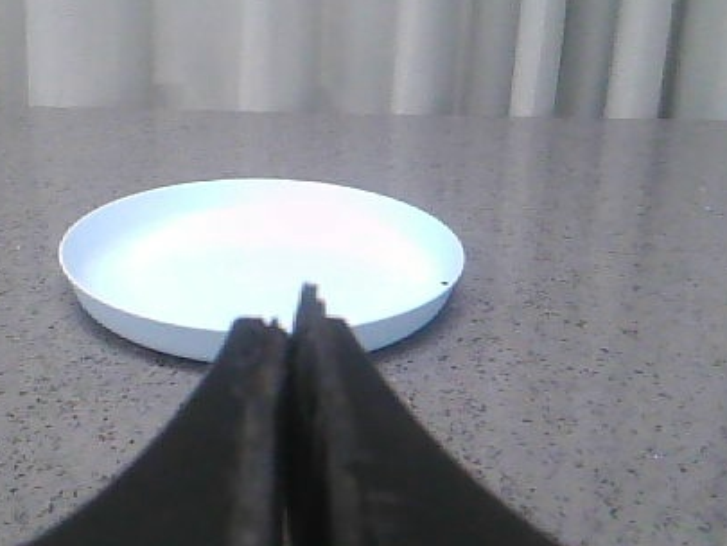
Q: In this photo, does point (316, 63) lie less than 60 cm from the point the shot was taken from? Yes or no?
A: no
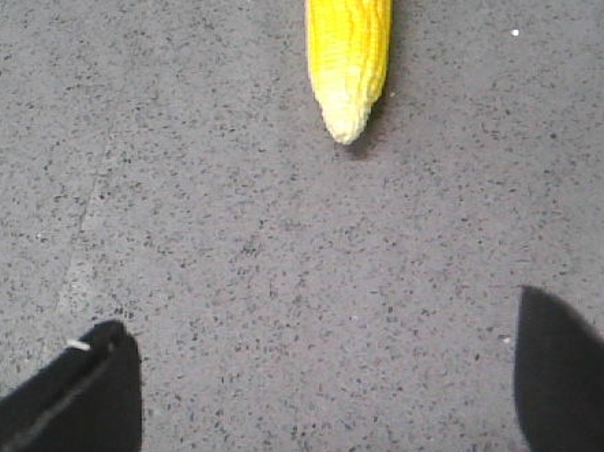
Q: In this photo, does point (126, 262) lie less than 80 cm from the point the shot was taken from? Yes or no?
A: yes
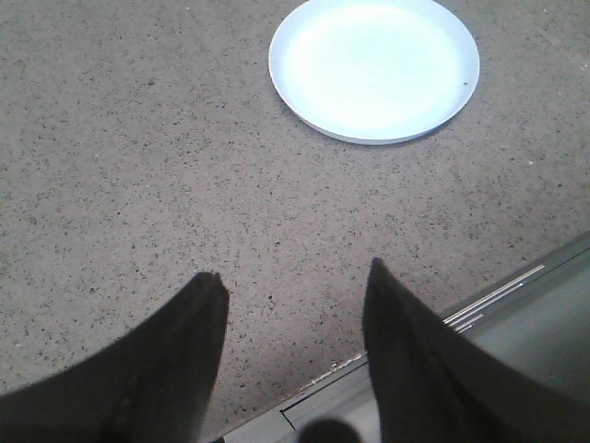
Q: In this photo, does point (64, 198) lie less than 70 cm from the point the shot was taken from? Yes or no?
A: yes
